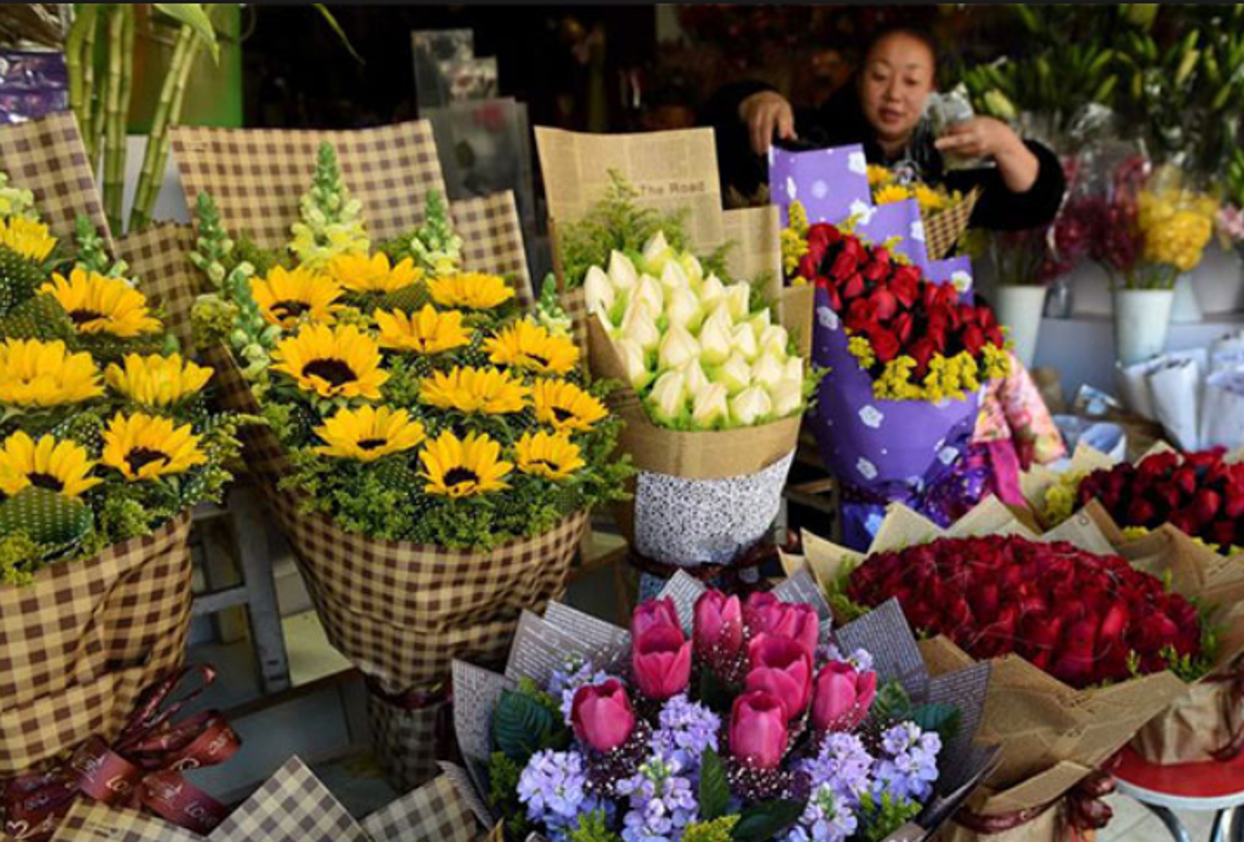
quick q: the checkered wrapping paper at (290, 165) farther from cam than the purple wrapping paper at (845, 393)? No.
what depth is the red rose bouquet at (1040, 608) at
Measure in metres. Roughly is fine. 1.73 metres.
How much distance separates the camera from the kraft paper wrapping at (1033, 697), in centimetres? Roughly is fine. 159 centimetres.
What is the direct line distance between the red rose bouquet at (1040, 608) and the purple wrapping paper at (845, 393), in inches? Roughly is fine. 24 inches.
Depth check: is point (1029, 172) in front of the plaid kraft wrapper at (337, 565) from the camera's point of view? No.
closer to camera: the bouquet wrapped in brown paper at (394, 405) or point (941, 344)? The bouquet wrapped in brown paper at (394, 405).
